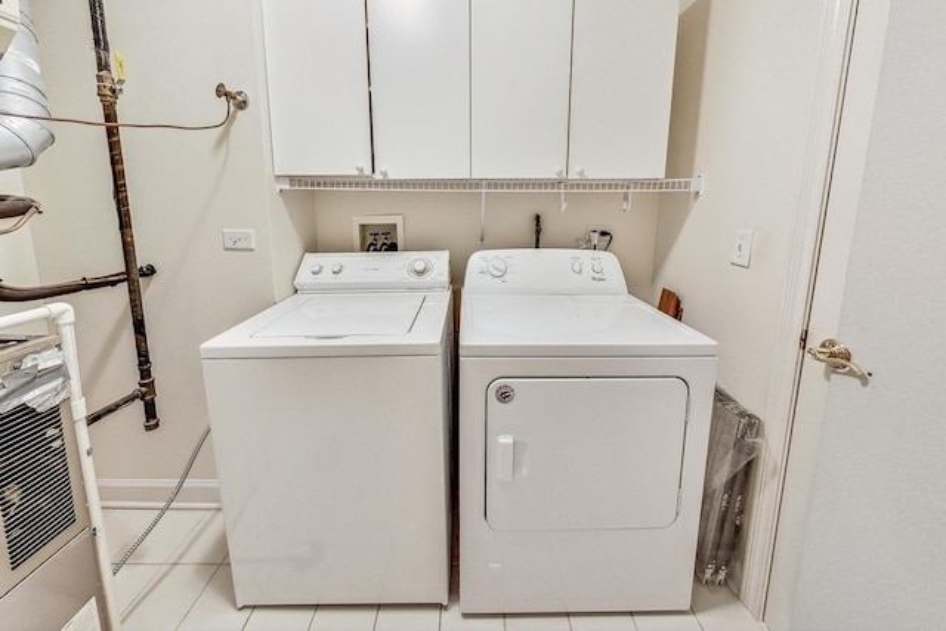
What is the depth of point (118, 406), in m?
1.83
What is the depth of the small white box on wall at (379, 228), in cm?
227.0
